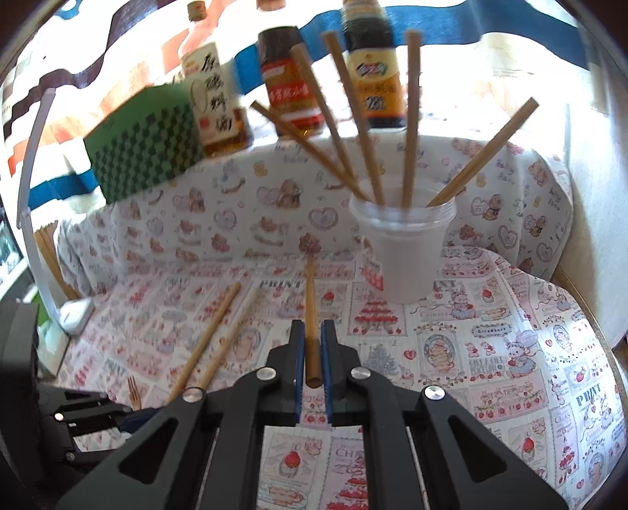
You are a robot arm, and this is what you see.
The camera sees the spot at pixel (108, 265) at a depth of 41.1 centimetres.
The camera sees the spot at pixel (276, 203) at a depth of 28.3 centimetres.
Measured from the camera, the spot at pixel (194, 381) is 18.4 centimetres away.
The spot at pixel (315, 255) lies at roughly 31.6 centimetres from the camera.
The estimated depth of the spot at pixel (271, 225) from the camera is 30.4 centimetres.
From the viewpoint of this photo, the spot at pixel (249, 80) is 23.9 centimetres away.
